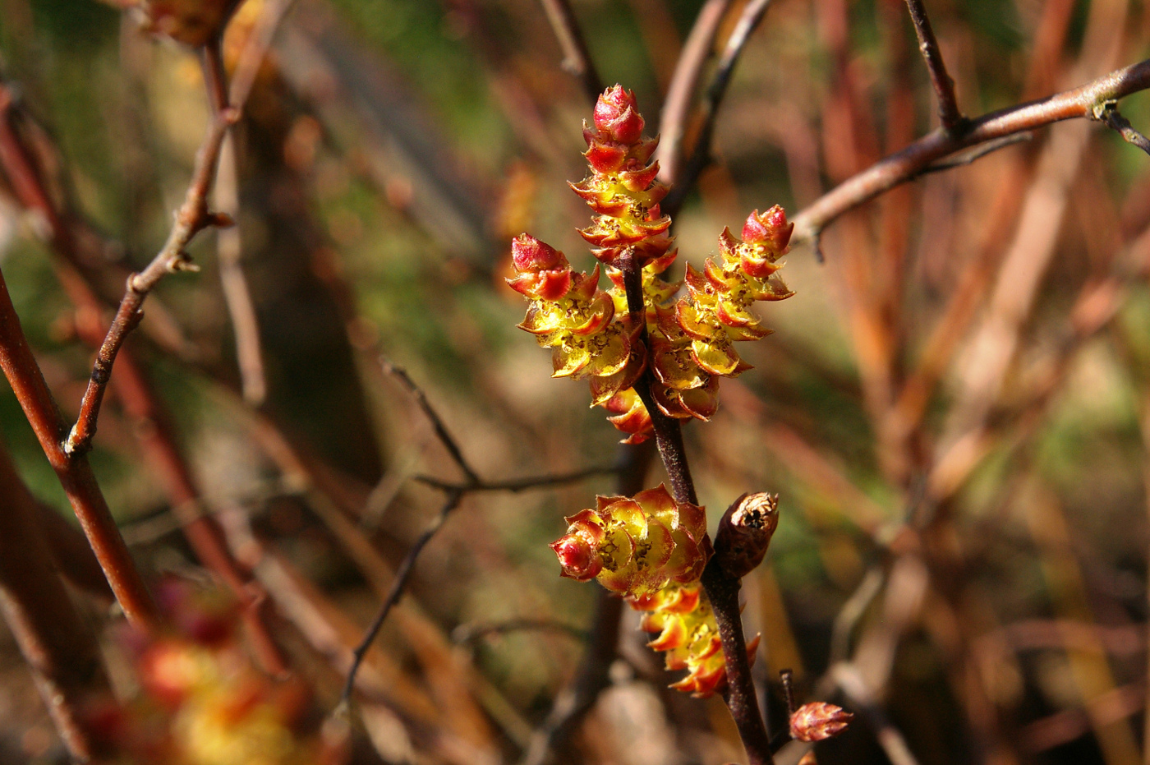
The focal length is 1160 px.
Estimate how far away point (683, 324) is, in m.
0.081
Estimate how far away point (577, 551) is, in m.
0.077
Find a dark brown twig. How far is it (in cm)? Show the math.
Pixel: (164, 258)
Opposite edges: (71, 454), (216, 40)
Size in the image = √((216 − 71)² + (454 − 40)²) = 439 px
Actual size ≈ 3.2 cm
Distance from the camera = focal length × actual size ÷ size in the image = 1160 × 3.2 ÷ 439 = 8.5 cm
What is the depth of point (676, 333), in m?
0.083
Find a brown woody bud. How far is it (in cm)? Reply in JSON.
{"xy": [747, 532], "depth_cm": 8.4}
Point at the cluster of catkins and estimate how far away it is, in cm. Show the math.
Pixel: (627, 352)
Opposite edges: (632, 94), (682, 688)
Size in the image = √((682 − 632)² + (688 − 94)²) = 596 px
Actual size ≈ 4.1 cm
Distance from the camera = focal length × actual size ÷ size in the image = 1160 × 4.1 ÷ 596 = 8.0 cm
